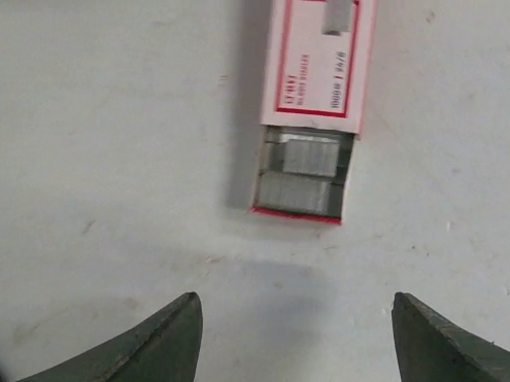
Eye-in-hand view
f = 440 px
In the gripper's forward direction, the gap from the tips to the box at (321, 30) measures eight centimetres.
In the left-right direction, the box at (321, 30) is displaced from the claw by one centimetre right.
